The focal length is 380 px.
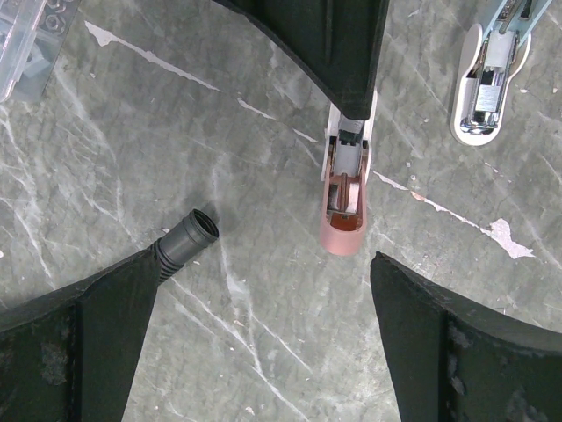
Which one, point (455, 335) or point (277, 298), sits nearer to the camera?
point (455, 335)

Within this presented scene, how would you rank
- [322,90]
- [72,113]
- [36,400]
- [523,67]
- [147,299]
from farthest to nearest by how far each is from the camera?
[72,113] → [523,67] → [322,90] → [147,299] → [36,400]

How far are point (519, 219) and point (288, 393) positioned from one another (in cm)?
19.5

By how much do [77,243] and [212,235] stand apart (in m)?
0.11

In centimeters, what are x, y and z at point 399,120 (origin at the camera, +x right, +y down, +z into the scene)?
(7.4, -5.7, 23.8)

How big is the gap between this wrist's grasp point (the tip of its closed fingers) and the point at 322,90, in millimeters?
97

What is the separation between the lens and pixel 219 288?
10.45 inches

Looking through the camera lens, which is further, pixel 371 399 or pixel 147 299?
pixel 371 399

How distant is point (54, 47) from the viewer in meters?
0.25

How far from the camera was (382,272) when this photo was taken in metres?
0.13

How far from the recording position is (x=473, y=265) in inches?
9.67

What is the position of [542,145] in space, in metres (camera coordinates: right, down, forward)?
(0.160, -0.040, 0.231)

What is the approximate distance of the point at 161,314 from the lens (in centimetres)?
27.3

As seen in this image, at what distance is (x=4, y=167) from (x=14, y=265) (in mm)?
72

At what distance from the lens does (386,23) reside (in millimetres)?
231

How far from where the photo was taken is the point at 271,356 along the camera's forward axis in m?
0.27

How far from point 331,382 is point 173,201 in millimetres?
169

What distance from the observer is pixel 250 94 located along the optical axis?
24.5 cm

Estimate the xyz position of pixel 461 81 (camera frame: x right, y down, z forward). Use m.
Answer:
(0.106, -0.076, 0.223)

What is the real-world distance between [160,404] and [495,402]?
0.28 m

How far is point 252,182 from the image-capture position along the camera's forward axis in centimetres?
25.3

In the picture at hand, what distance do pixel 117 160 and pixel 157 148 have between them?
0.03 m

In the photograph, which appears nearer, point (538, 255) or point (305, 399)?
point (538, 255)

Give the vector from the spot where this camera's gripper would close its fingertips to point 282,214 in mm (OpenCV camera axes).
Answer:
(8, -16, 104)

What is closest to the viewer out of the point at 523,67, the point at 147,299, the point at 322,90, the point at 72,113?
the point at 147,299

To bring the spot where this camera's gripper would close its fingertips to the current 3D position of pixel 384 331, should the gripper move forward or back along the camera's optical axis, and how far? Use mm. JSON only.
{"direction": "back", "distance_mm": 19}

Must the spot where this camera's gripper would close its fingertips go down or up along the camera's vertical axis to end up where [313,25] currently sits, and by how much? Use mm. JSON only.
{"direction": "up", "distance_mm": 104}
